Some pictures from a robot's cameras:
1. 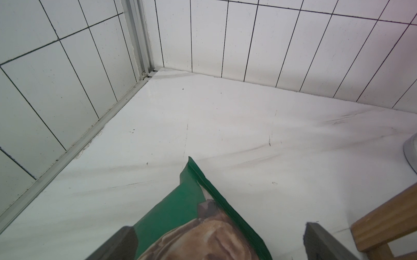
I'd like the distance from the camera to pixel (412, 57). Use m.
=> 0.322
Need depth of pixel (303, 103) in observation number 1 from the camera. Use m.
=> 0.371
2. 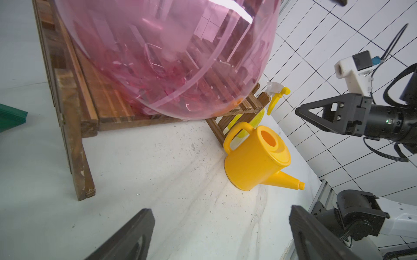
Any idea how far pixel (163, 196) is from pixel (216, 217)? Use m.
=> 0.107
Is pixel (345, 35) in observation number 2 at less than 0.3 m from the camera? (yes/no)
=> no
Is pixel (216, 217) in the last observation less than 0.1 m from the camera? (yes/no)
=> no
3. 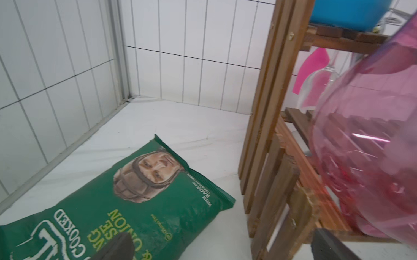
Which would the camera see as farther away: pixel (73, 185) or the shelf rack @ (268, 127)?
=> pixel (73, 185)
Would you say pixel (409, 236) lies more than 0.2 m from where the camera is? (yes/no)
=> no
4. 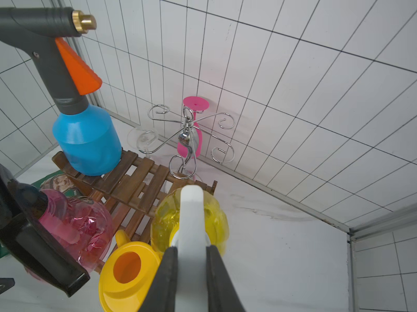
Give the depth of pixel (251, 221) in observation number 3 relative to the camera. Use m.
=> 0.267
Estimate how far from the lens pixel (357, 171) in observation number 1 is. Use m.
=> 0.252
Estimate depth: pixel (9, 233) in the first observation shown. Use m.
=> 0.179
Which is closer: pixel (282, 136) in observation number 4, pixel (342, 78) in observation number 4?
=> pixel (342, 78) in observation number 4
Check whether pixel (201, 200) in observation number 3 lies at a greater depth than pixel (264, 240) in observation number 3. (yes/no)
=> yes
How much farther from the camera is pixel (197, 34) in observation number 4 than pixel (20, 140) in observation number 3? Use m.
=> 0.127
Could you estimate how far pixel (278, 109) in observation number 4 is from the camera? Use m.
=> 0.488
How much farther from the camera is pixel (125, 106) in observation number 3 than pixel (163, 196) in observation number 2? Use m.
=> 0.315
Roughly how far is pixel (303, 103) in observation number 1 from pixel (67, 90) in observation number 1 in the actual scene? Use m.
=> 0.442
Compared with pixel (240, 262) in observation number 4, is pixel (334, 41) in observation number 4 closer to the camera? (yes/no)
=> yes
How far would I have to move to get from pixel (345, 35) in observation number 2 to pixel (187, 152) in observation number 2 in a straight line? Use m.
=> 0.718
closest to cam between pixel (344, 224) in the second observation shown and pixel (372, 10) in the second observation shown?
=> pixel (344, 224) in the second observation shown
